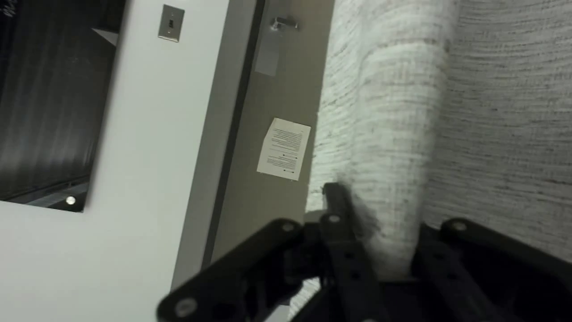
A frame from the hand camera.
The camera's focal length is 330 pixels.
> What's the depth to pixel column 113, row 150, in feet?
~4.3 ft
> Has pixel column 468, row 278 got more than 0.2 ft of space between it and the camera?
yes
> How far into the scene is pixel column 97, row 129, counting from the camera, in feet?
~4.2 ft
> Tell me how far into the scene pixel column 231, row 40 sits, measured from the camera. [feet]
~5.0 ft
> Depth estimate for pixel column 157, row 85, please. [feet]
~4.3 ft
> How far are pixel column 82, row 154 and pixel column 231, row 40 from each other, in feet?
~2.6 ft
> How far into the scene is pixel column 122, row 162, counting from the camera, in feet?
~4.3 ft
